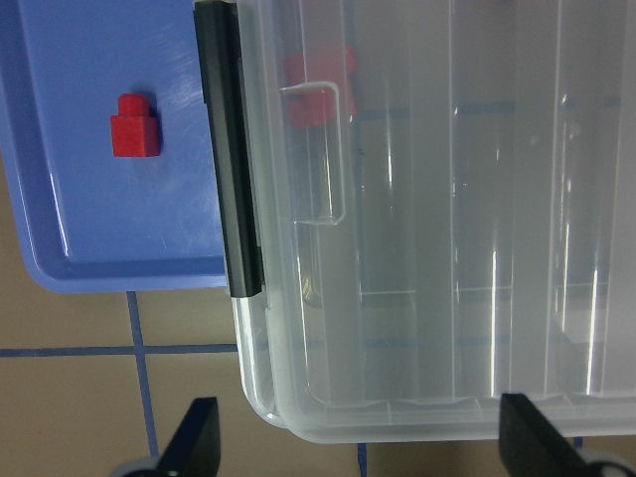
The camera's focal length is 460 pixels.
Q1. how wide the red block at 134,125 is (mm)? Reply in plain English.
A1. The red block at 134,125 measures 43 mm across.

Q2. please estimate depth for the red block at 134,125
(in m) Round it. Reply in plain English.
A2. From where the picture was taken, the red block at 134,125 is about 0.42 m away.

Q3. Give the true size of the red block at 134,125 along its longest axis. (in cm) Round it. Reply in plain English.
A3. The real-world length of the red block at 134,125 comes to approximately 6 cm.

